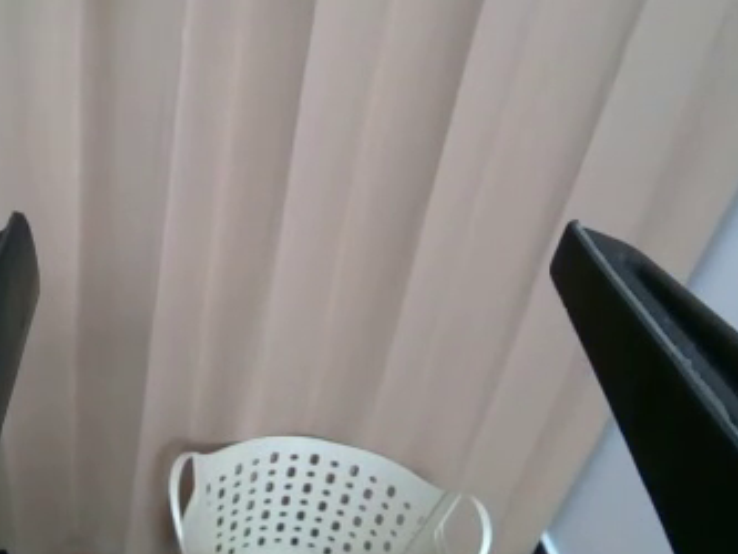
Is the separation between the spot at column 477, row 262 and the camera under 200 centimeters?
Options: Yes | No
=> Yes
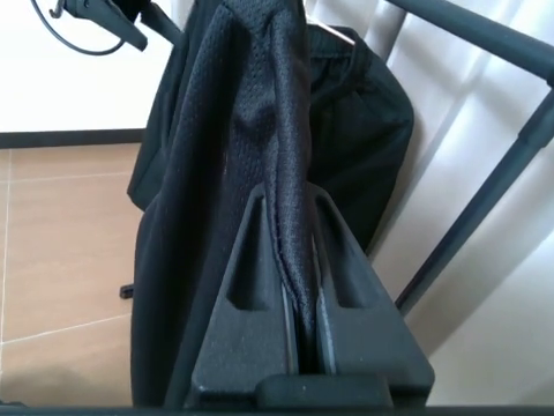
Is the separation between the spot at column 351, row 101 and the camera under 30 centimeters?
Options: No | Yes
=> No
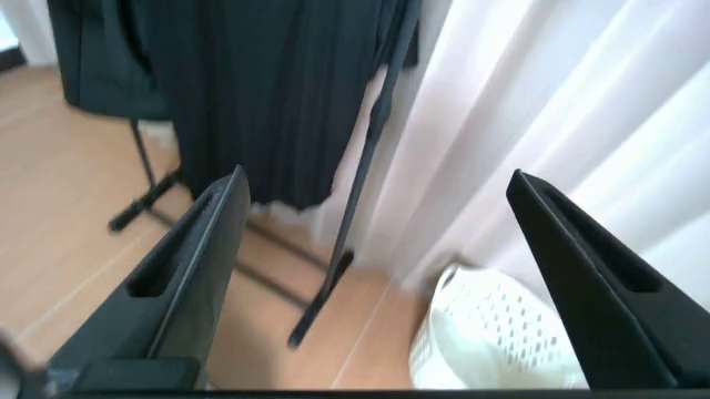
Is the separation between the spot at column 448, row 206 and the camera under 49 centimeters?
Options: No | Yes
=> No
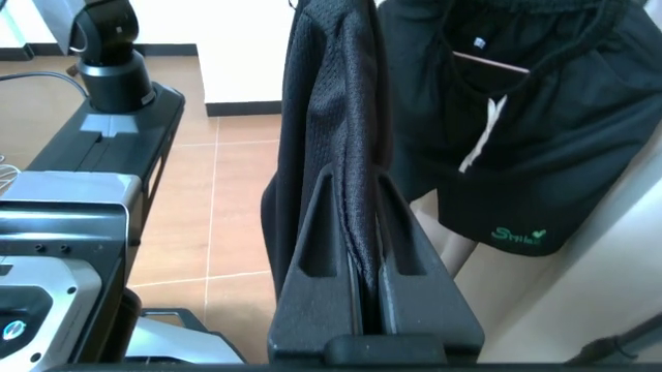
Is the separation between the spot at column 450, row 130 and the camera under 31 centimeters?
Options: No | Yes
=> No
